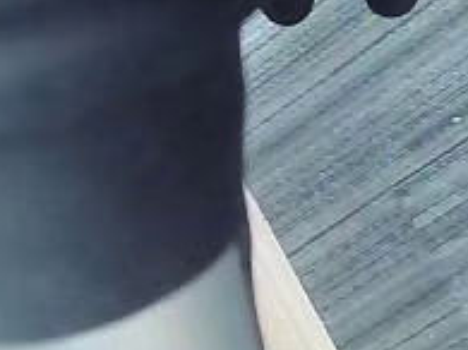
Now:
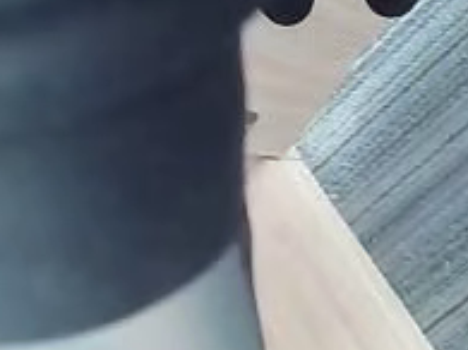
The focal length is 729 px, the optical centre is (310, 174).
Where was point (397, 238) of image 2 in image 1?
[273, 164]
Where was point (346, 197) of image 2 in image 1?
hidden
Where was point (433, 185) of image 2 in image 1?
[311, 115]
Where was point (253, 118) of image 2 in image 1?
hidden
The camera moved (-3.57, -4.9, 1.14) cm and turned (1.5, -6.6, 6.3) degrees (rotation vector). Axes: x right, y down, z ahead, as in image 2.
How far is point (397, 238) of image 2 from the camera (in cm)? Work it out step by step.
Match in image 1: (273, 164)
Lens distortion: small
Without the rotation = (273, 164) rotated by (-1.5, 6.6, -6.3) degrees = (357, 183)
Shift in y = 183 - 238 = -55 px
Pixels from centre = 183 - 174 = 9 px
Depth = (focal length * move down - pixels from centre * move ahead) / shift = (729 * (-4.9) - 9 * 1.14) / (-55) = (-3572.1 - 10.26) / (-55) = -3582.36 / (-55) = 65.1 cm
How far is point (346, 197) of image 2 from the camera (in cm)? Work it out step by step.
Match in image 1: hidden, so can't triangulate
Depth ≈ 66.7 cm
